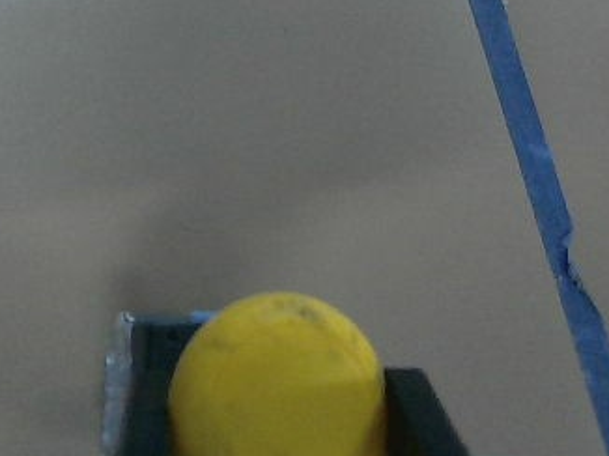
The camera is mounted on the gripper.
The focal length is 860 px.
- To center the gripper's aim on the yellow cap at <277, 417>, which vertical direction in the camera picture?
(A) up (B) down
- A
